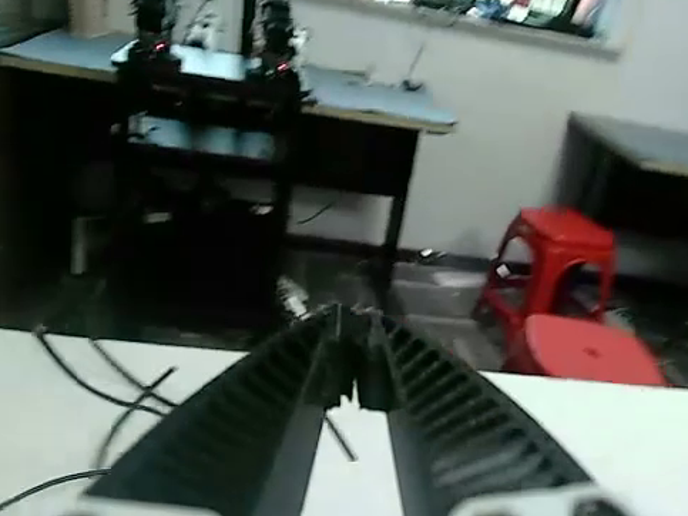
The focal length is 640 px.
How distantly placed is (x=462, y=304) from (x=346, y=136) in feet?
2.263

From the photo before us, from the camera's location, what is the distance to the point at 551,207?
219.1 centimetres

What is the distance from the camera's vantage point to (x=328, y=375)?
11.0cm

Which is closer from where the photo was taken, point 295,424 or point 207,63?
point 295,424

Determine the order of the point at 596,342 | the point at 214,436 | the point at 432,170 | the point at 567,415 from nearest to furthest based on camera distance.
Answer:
the point at 214,436 < the point at 567,415 < the point at 596,342 < the point at 432,170

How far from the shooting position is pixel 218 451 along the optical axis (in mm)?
86

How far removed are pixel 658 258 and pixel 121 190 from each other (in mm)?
1698

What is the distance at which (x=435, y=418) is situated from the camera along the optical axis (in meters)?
0.090

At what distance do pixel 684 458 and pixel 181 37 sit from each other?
1.673m

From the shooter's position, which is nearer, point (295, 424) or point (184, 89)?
point (295, 424)

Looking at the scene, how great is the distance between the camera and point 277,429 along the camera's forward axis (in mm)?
91

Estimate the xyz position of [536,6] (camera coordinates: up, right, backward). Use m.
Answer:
(0.773, 0.590, -1.904)

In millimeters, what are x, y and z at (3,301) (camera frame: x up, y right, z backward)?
(-109, -870, -1744)

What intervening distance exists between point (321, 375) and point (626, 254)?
222.7 cm

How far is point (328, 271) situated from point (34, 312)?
2.779 ft

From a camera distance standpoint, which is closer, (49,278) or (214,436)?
(214,436)

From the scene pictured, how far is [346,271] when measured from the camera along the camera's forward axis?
216.4cm

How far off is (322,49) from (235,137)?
0.508m

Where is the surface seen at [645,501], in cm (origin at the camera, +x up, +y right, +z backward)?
(-18.4, 22.9, -48.2)

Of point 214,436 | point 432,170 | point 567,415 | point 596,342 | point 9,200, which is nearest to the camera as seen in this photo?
point 214,436

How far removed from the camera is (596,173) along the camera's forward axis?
2.038 metres

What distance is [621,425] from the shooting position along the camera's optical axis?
1.812 ft

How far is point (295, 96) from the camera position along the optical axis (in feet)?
4.925
